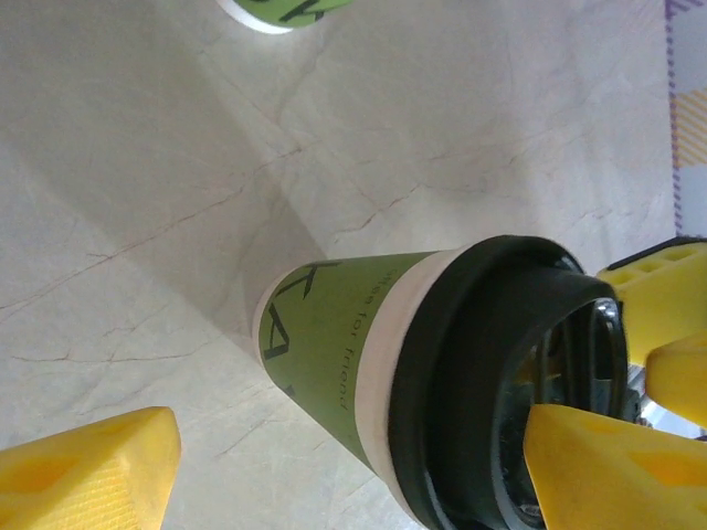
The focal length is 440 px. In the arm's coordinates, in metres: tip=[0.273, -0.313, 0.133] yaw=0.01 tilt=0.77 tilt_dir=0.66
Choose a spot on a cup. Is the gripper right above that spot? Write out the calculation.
Cup: pixel (354, 353)
Going straight down, the gripper lands at: (186, 346)
Offset right in the picture ≈ 0.020 m
Offset up in the picture ≈ 0.010 m
Picture right, in the arm's axes = (cos(yaw), sin(yaw)) = (cos(0.01), sin(0.01)) = (1.000, 0.010)
Picture up, in the arm's axes = (-sin(yaw), cos(yaw)) = (-0.010, 1.000)
Move = offset right · picture right + offset up · picture up = 0.020 · (1.000, 0.010) + 0.010 · (-0.010, 1.000) = (0.020, 0.010) m
New position = tip + move = (0.273, -0.313) + (0.020, 0.010) = (0.293, -0.303) m
Distance to move = √(0.020² + 0.010²) = 0.022 m
Lined up (within 0.02 m)? 0.022 ≥ 0.02, so no
